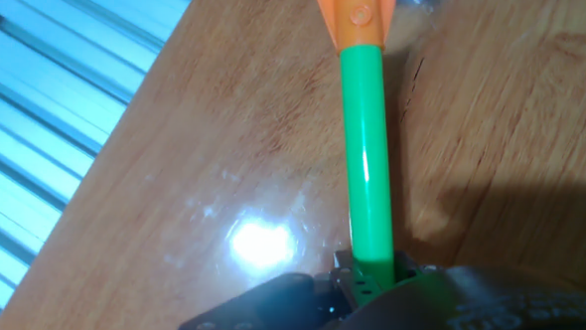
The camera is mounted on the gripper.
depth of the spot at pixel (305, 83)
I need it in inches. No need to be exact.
Around 13 inches.

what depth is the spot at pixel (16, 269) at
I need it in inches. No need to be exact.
The spot at pixel (16, 269) sits about 13 inches away.

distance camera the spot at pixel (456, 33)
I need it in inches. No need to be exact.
It's about 12 inches away.

